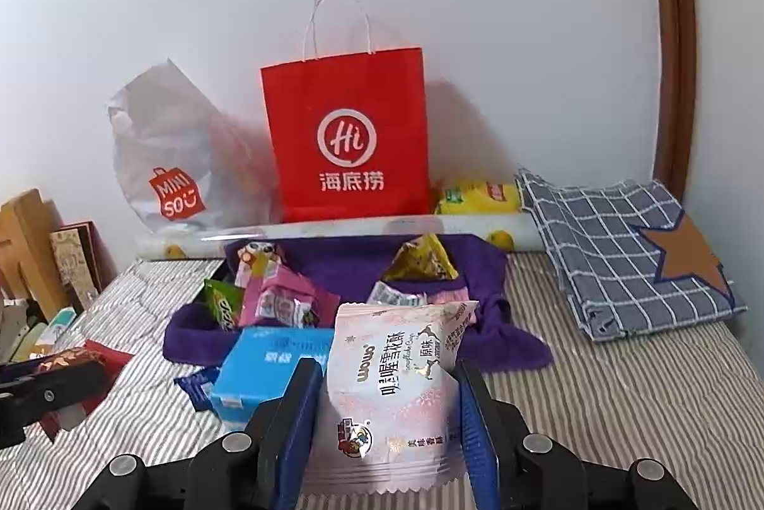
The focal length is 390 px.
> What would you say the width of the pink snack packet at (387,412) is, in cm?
3.8 cm
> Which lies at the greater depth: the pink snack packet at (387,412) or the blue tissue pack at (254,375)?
the blue tissue pack
